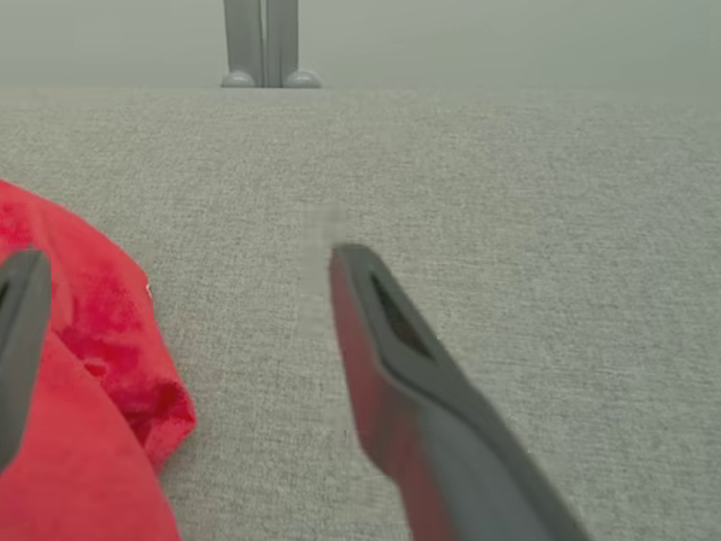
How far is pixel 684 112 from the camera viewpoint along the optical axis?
16.94 inches

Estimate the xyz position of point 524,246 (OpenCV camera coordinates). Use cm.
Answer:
(6.5, -1.1, 31.8)

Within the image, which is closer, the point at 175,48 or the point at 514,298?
the point at 514,298

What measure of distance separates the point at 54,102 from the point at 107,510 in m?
0.331

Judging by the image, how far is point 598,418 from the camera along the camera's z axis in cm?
25.5

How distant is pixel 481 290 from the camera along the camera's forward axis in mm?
295

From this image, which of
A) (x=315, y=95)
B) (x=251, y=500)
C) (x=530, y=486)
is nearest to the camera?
(x=530, y=486)

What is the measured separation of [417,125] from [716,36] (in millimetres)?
435

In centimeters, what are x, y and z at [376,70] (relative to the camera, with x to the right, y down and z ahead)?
(1.7, -20.5, 73.6)

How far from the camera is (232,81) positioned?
742mm

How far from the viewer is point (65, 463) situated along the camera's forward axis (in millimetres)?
168

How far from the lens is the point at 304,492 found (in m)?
0.223

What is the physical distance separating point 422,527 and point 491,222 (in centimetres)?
25.7

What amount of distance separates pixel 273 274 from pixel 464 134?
0.506 feet

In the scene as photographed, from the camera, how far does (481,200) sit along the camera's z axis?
34.2 centimetres

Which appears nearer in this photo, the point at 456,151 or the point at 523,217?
the point at 523,217

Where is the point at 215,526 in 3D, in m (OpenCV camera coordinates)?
(-0.043, 0.076, 0.212)

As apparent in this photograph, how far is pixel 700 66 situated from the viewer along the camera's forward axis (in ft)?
2.386

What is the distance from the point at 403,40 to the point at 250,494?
0.581 metres

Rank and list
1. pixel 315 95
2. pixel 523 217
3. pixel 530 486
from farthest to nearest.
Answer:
pixel 315 95 > pixel 523 217 > pixel 530 486

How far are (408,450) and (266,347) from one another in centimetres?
18.1

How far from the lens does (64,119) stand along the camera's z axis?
0.394m
